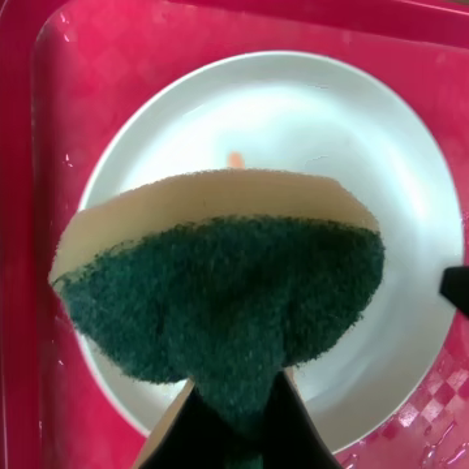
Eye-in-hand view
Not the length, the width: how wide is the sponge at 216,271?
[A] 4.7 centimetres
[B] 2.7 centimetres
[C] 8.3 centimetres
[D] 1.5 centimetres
A
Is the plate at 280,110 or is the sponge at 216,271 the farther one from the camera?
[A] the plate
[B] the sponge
A
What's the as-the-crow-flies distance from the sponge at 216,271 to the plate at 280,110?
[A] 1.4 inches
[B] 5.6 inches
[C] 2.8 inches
B
